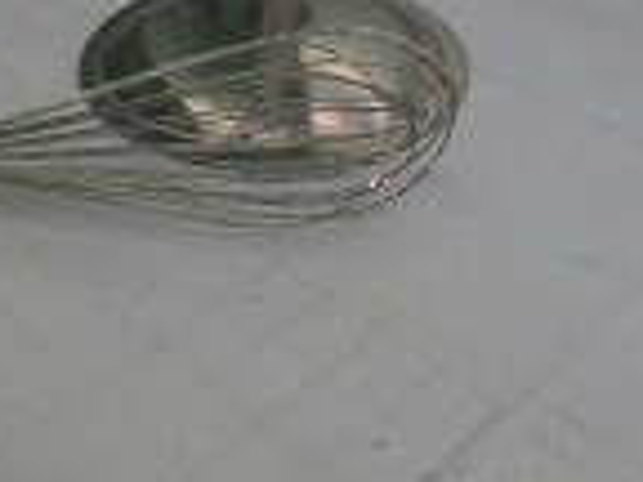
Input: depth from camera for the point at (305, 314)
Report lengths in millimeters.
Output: 273 mm
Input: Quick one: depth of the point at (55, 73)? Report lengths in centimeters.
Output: 36.9 cm
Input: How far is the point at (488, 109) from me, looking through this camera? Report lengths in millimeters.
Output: 360 mm
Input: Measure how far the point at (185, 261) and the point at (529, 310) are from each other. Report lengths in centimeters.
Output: 9.9 cm
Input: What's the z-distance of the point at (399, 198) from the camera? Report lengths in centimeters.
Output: 31.6 cm
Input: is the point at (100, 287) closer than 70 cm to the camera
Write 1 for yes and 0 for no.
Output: 1
